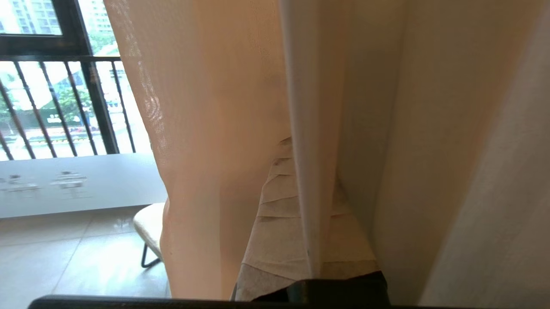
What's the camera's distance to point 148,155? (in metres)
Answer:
Around 1.830m.
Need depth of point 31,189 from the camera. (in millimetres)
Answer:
Around 1712mm.
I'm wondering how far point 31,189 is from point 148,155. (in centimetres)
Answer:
Around 71.9cm.
